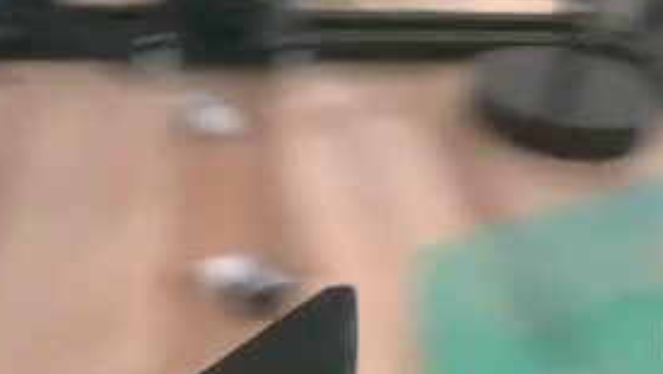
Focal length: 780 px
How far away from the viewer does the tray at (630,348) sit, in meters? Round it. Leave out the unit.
0.38
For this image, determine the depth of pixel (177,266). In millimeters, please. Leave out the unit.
433
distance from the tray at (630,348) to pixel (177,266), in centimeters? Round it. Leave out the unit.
24
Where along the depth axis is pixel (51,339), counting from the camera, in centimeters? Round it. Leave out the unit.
38
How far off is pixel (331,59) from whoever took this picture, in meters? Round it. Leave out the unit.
0.68
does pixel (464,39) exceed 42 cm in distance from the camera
Yes
